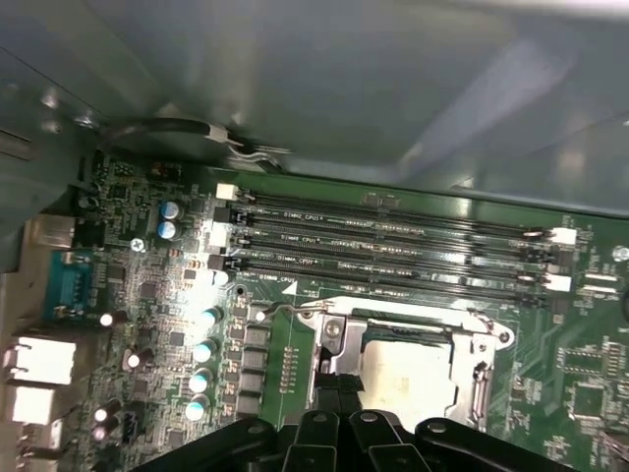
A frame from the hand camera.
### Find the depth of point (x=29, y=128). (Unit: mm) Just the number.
112

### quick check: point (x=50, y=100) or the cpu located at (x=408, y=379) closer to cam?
point (x=50, y=100)

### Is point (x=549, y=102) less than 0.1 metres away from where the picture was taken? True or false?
True.

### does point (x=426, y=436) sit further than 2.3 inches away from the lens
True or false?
True.

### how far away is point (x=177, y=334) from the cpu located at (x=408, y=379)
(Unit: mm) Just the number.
109

